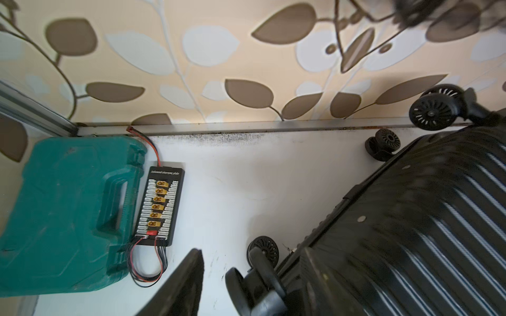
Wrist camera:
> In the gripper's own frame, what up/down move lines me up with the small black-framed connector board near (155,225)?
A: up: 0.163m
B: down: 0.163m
B
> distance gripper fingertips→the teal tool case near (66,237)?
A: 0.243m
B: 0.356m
B
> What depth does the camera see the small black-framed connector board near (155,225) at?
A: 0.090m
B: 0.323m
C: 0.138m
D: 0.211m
B
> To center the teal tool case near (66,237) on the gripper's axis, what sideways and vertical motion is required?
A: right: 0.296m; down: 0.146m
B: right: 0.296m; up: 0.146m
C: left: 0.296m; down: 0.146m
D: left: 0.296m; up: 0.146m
C
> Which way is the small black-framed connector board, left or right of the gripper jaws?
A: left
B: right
A
